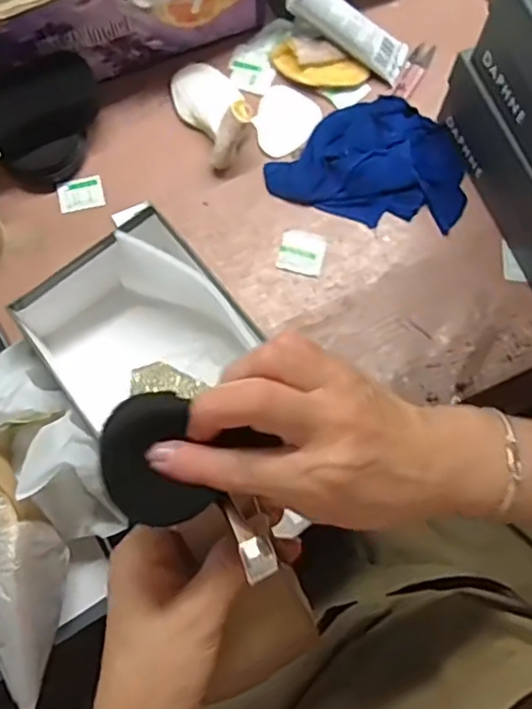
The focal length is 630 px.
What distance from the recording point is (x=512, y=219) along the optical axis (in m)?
0.61

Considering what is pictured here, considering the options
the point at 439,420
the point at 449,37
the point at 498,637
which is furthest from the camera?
the point at 449,37

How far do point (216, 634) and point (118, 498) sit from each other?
91 mm

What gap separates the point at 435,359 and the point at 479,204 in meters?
0.17

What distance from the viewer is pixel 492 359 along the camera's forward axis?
0.59 meters

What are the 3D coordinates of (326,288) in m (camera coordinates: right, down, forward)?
(0.059, -0.065, 0.617)

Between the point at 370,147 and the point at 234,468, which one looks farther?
the point at 370,147

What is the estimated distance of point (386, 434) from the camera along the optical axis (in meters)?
0.28

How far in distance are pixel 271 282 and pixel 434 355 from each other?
0.561 ft

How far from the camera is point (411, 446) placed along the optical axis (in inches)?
11.59

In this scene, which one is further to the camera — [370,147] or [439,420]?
[370,147]

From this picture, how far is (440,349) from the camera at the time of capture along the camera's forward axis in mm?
594

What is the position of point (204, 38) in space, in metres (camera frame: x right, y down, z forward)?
(-0.067, -0.344, 0.676)

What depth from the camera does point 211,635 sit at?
0.30 m

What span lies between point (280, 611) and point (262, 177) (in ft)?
1.46

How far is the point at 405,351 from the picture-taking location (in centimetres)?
59.3

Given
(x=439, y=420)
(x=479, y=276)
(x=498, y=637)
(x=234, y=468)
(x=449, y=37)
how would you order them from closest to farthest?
(x=234, y=468)
(x=439, y=420)
(x=498, y=637)
(x=479, y=276)
(x=449, y=37)

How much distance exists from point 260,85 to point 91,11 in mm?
185

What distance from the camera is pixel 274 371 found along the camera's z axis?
0.28 m

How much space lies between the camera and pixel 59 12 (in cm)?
56.4

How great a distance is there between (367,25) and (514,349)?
36.5cm

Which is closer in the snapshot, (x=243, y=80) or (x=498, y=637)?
(x=498, y=637)

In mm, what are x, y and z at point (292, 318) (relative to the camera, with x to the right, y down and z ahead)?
(26, -35, 609)
